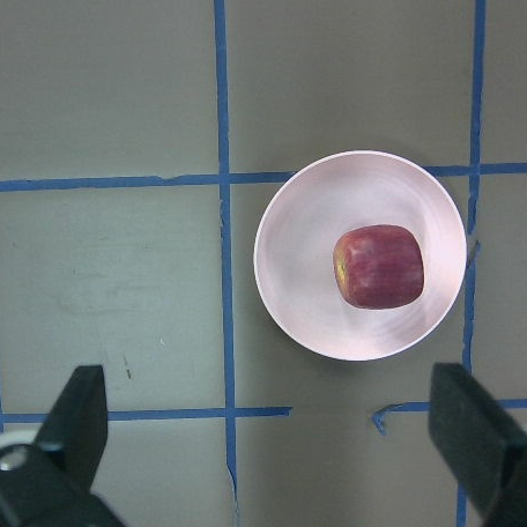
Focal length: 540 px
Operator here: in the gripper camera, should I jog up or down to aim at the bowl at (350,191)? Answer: Up
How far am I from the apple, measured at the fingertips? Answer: 12.2 inches
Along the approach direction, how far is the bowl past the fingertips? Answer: 14.4 inches
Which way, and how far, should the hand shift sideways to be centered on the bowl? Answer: 3.8 inches right
